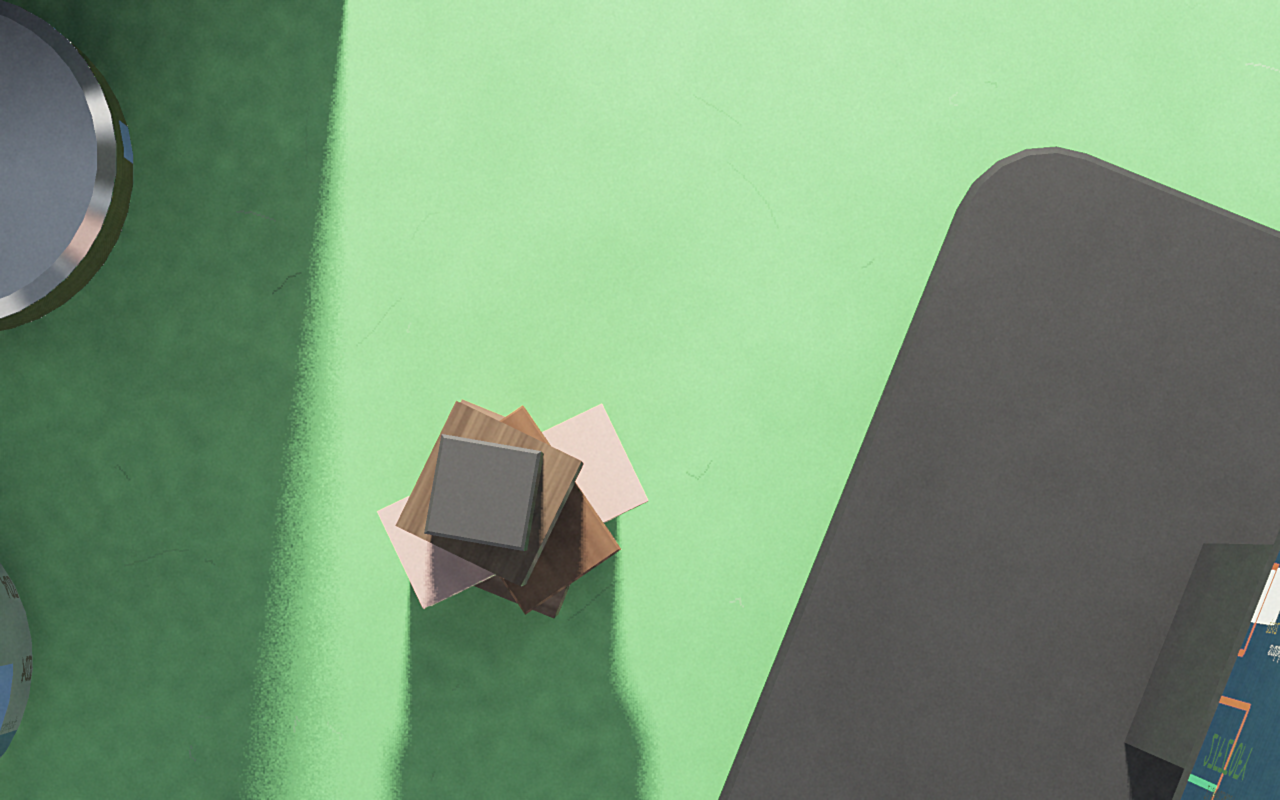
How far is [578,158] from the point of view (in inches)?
31.83

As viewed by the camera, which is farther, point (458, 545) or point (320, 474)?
point (320, 474)

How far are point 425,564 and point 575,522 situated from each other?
0.041m

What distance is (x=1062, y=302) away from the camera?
2.614 ft

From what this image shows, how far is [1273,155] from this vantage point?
80.8cm

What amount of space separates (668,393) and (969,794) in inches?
5.08

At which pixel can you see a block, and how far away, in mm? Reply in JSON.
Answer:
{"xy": [484, 492], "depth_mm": 659}

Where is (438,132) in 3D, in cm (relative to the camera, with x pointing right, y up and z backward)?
(-5.3, 7.0, -80.9)

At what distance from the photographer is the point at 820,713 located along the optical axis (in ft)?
2.600

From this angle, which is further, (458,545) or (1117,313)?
(1117,313)

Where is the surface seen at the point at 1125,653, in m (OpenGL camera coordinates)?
(0.125, -0.065, -0.793)

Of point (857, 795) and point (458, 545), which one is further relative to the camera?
point (857, 795)

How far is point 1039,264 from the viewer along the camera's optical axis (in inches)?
31.39

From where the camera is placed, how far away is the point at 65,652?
803 mm

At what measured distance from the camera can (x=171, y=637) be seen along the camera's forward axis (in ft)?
2.635

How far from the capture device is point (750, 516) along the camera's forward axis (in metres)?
0.804

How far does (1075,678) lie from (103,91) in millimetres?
289

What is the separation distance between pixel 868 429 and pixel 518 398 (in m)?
0.091
